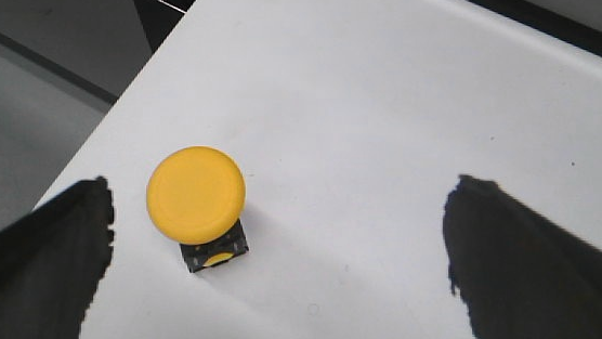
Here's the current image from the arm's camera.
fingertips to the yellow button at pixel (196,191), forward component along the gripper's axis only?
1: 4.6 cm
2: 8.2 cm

2

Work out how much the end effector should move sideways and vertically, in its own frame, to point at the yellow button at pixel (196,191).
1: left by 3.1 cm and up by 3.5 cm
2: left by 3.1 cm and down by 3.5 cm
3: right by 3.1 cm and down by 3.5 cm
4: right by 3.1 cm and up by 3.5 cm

2

